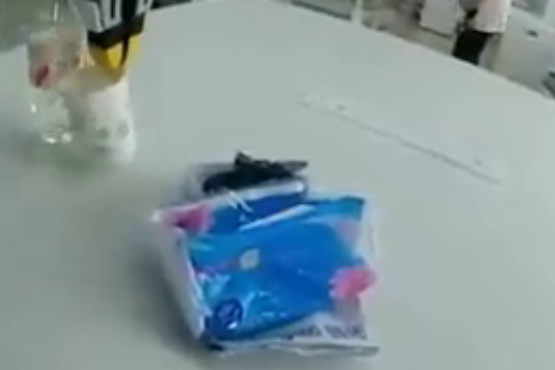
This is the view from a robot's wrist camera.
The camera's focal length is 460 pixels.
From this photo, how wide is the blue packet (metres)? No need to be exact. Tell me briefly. 0.14 m wide.
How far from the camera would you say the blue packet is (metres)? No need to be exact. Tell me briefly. Close to 0.29 m.
